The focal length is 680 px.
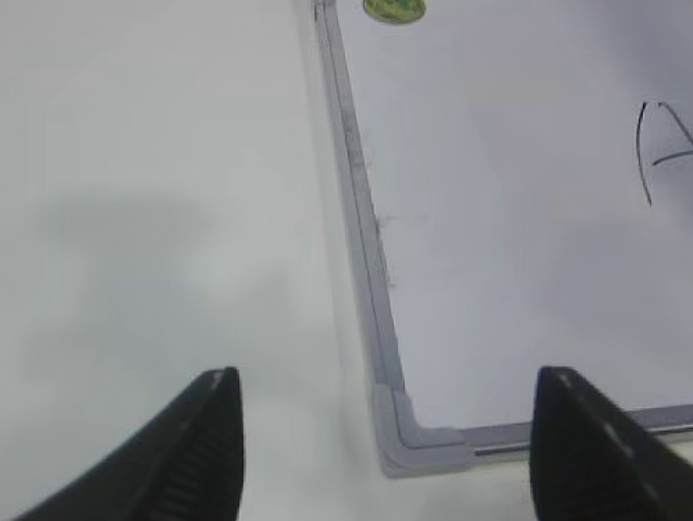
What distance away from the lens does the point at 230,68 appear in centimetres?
54.1

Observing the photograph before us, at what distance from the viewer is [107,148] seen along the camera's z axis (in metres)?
0.489

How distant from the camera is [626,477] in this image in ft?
0.270

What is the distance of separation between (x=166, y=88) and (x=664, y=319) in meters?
0.387

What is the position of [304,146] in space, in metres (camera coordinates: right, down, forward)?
(-0.031, -0.083, 0.496)

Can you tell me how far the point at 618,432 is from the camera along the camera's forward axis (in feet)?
0.304

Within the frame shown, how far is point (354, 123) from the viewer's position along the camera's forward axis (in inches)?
19.65

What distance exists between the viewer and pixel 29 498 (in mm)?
354

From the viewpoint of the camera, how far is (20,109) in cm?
50.7

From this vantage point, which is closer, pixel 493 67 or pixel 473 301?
pixel 473 301

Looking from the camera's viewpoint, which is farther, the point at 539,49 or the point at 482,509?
the point at 539,49

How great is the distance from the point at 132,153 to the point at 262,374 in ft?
0.643

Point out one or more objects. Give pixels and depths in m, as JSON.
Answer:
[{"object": "white table", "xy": [141, 204], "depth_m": 0.462}]

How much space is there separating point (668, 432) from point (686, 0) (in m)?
0.415

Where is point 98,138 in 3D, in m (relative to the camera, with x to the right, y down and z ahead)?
(-0.176, -0.087, 0.494)

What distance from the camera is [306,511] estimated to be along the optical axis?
352 mm

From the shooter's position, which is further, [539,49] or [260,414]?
[539,49]

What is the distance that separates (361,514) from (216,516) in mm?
264
